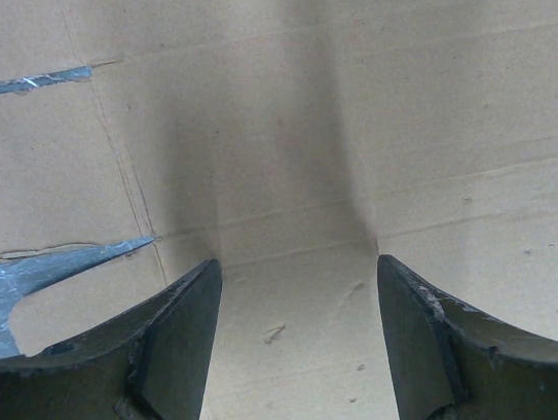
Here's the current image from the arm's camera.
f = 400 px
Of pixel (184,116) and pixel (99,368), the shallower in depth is pixel (99,368).
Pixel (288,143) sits 13.4 centimeters from the camera.
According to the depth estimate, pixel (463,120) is 13.4 centimeters from the camera.
